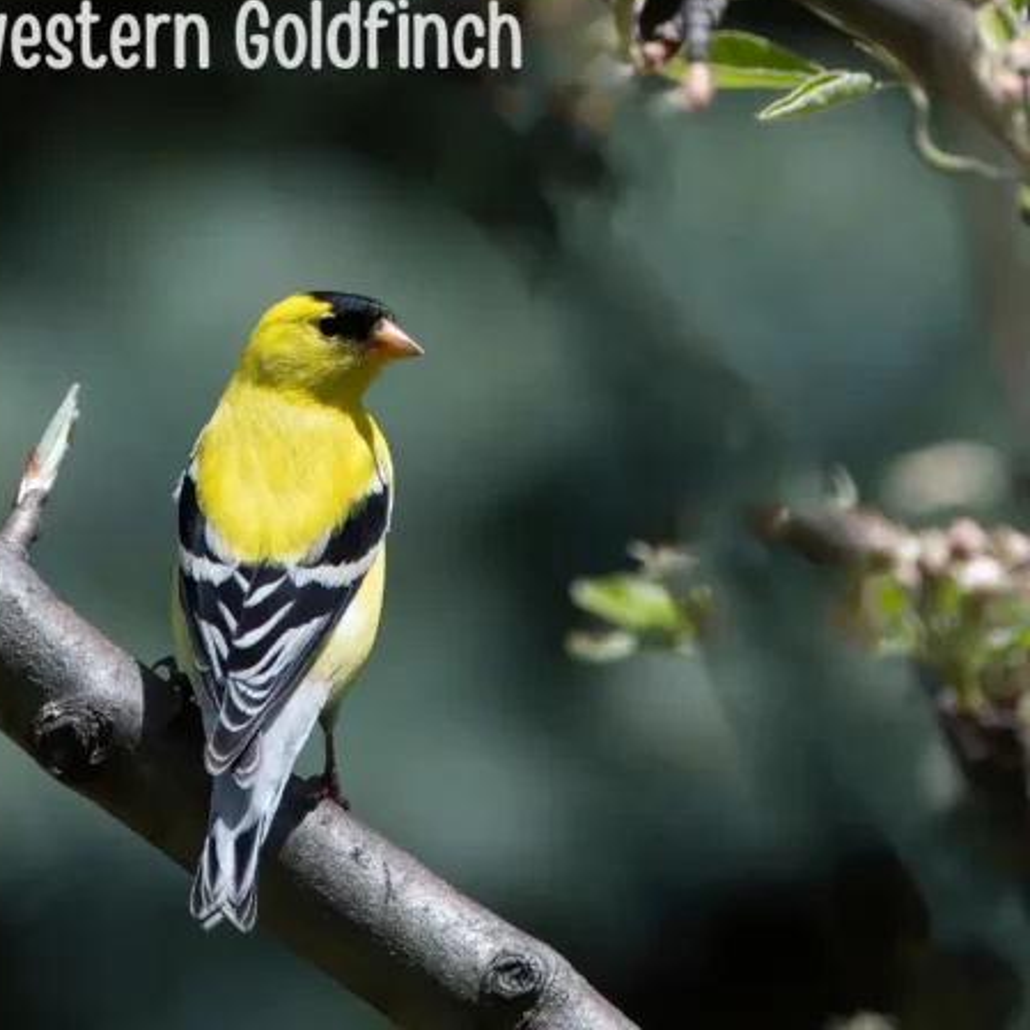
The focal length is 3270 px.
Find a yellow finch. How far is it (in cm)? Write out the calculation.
Position in the image: (281, 567)
Edge pixels: (225, 916), (326, 292)
Size in the image = sqrt((326 - 225)^2 + (916 - 292)^2) = 632 px
True size: about 11.8 cm
Distance from the camera = focal length * true size / size in the image = 3270 * 11.8 / 632 = 61.1 cm
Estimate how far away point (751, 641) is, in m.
0.432
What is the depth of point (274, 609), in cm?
59.1
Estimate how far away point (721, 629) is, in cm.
43.9
